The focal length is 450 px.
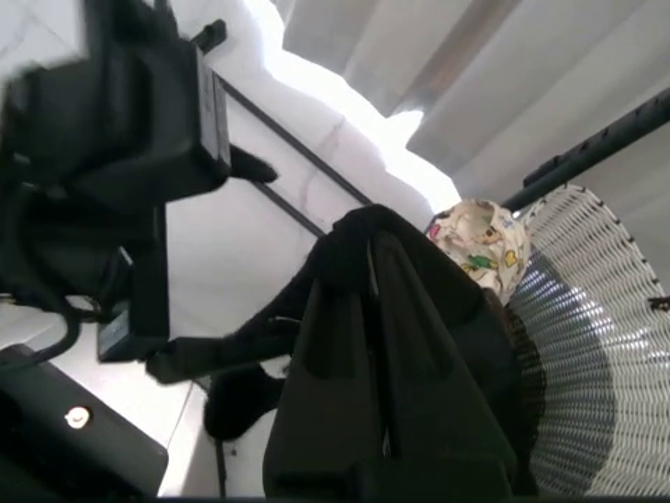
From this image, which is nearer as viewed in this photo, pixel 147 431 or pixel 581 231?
pixel 147 431

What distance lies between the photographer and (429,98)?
1.06 m

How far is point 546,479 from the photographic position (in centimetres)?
76.7

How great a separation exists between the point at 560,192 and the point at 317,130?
1.972 feet

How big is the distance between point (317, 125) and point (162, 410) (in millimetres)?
769

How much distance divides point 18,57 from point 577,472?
134.1 cm

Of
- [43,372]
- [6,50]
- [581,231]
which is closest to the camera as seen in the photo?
[43,372]

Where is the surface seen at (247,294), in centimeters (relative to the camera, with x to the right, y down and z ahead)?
(-18.6, 9.0, 95.9)

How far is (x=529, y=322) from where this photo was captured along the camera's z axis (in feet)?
3.03

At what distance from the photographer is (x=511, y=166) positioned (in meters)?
1.03

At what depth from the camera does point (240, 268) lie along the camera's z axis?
0.97 metres

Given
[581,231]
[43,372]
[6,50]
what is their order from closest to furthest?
[43,372], [581,231], [6,50]

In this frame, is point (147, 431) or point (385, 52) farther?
point (385, 52)

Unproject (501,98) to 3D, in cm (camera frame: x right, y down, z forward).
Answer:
(34.3, -31.6, 94.2)

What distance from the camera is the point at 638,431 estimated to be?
699mm

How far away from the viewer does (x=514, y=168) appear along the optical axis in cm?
102.9

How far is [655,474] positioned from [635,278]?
0.28 m

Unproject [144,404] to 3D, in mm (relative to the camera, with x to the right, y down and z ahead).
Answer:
(-259, 207, 604)

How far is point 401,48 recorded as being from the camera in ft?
3.28

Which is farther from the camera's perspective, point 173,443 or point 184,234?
point 184,234

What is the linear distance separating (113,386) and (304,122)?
0.76m

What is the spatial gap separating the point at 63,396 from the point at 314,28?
2.996 feet

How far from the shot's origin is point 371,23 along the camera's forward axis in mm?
984
